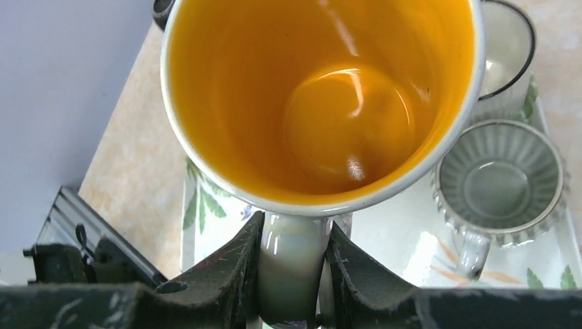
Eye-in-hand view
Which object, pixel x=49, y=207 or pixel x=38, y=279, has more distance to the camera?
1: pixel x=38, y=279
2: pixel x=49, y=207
2
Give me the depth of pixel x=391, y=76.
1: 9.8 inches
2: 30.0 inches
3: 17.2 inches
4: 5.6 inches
4
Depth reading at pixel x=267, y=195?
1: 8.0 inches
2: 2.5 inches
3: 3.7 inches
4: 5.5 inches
3
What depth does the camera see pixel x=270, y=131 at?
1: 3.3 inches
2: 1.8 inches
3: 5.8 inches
3
